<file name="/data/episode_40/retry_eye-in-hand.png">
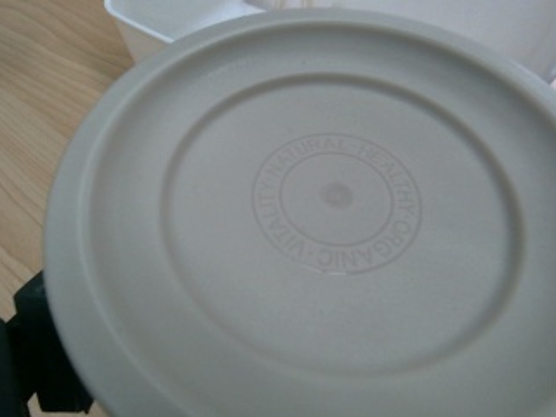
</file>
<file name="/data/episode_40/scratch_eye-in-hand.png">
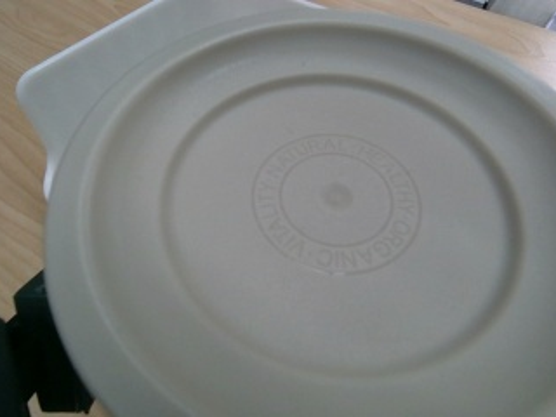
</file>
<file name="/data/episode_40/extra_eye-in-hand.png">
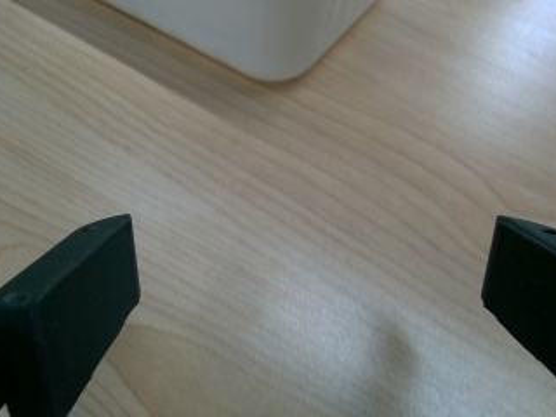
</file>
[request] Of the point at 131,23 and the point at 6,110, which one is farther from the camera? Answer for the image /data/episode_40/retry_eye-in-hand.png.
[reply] The point at 6,110.
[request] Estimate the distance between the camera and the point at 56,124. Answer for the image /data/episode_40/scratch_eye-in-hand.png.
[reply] 16.7cm.
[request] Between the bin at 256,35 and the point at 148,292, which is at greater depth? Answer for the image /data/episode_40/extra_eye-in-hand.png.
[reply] The bin at 256,35.
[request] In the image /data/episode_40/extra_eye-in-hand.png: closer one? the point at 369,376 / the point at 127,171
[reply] The point at 369,376.
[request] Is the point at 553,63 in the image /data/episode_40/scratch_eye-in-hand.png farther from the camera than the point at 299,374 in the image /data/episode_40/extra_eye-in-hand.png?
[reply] Yes.
